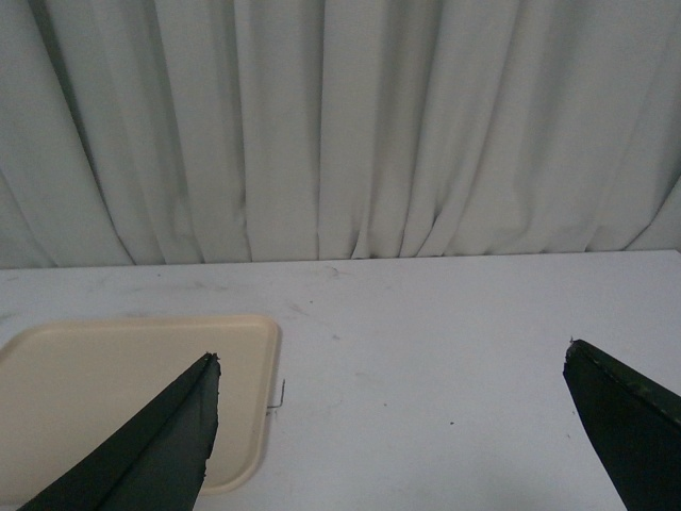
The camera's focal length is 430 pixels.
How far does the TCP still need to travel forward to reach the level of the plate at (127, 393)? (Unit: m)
The plate at (127, 393): 0.227 meters.
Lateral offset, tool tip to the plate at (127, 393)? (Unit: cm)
Around 22.7 centimeters left.
